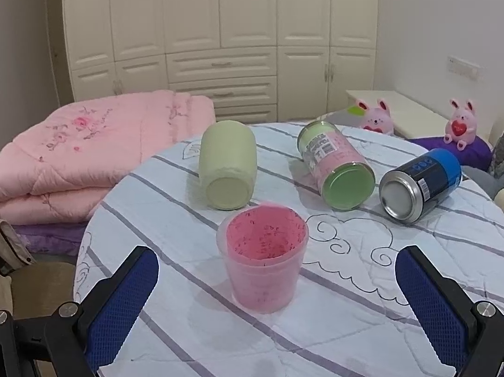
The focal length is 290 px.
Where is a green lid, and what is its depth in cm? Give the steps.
Location: (348, 187)
Edge pixels: (330, 205), (367, 167)
Apparent size = sqrt((367 - 330)**2 + (205 - 167)**2) = 53 px
Real size ~ 6.1 cm
Depth = focal length * real size / apparent size = 290 * 6.1 / 53 = 33.4 cm
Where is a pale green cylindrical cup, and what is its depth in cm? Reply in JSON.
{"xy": [228, 170], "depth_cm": 31.3}
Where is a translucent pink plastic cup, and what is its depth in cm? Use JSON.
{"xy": [263, 262], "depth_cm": 18.0}
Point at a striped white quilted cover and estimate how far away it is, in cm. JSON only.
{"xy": [328, 362], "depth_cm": 16.8}
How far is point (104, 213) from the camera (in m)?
0.320
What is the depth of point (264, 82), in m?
2.039
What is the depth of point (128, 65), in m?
1.782
